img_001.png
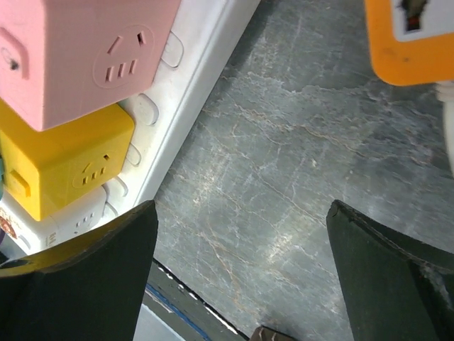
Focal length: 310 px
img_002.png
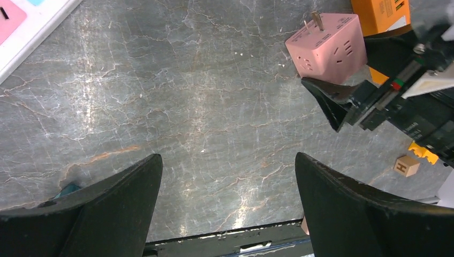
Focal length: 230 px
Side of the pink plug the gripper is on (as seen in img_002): left
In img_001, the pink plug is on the left.
